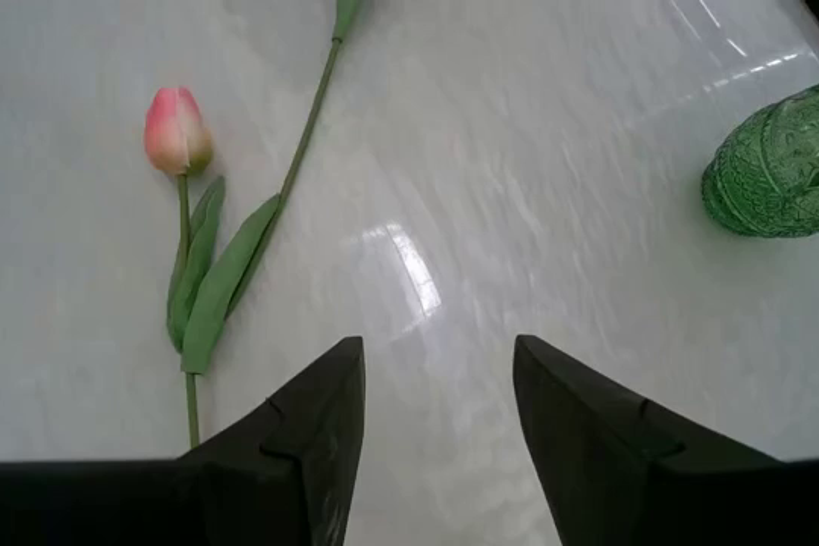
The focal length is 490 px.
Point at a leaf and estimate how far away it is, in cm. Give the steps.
Position in the image: (226, 273)
Edge pixels: (185, 370), (253, 213)
Size in pixels = √((253 − 185)² + (370 − 213)²) = 171 px
Real size ≈ 8.6 cm
Distance = focal length × real size ÷ size in pixels = 490 × 8.6 ÷ 171 = 24.6 cm
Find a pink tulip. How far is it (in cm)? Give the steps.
Position in the image: (176, 131)
Edge pixels: (174, 89), (180, 173)
Size in pixels = √((180 − 174)² + (173 − 89)²) = 84 px
Real size ≈ 4.4 cm
Distance = focal length × real size ÷ size in pixels = 490 × 4.4 ÷ 84 = 25.7 cm
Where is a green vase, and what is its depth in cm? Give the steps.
Position in the image: (789, 172)
Edge pixels: (787, 99), (787, 237)
Size in pixels = 237 − 99 = 138 px
Real size ≈ 7.0 cm
Distance = focal length × real size ÷ size in pixels = 490 × 7.0 ÷ 138 = 24.9 cm
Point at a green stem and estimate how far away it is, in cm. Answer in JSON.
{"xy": [190, 376], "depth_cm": 24.1}
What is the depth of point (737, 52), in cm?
32.6
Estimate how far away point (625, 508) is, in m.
0.06
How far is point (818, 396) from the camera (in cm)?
27.0
